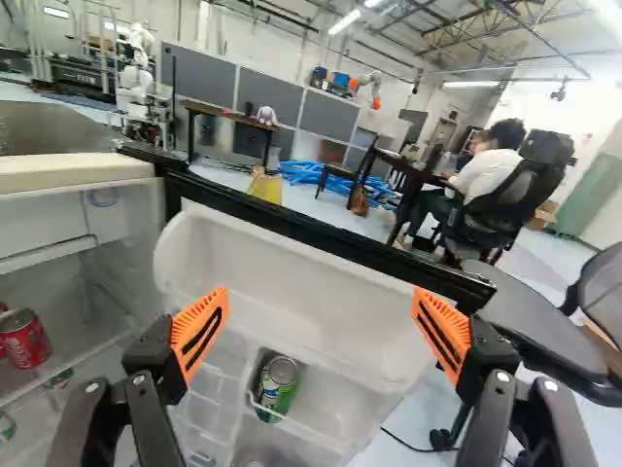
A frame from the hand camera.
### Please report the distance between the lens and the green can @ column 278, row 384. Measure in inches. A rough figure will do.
15 in

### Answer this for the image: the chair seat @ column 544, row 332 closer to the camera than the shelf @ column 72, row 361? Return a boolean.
false

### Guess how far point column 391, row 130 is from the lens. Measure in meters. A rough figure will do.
3.71 m

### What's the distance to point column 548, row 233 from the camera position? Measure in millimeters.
5493 mm

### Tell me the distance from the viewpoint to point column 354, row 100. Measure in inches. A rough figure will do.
143 in

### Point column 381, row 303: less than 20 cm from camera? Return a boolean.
false

